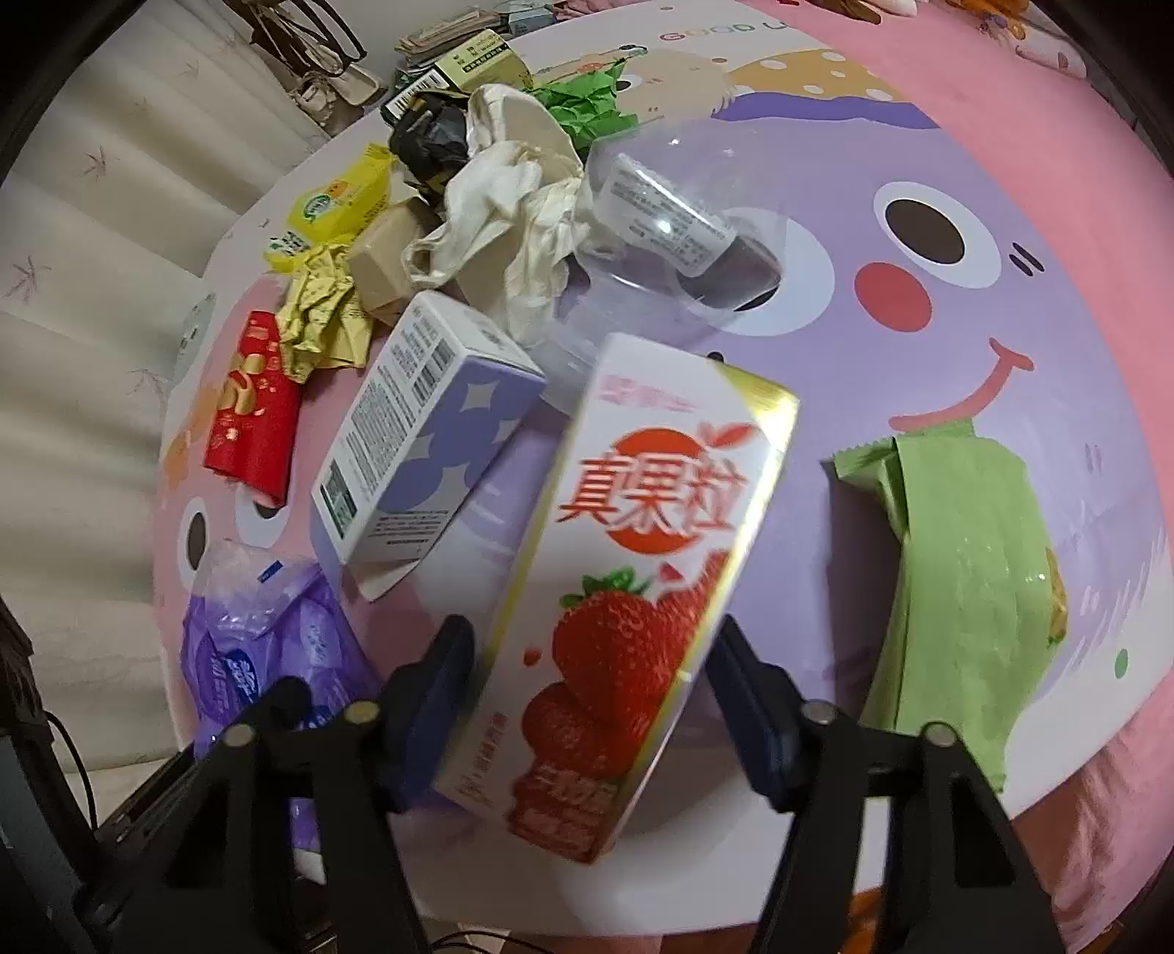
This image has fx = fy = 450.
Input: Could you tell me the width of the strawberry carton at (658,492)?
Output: About 1.9 inches across.
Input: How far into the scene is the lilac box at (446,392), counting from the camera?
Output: The depth is 4.3 inches.
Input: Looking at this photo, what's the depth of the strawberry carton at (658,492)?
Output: Approximately 3.9 inches.
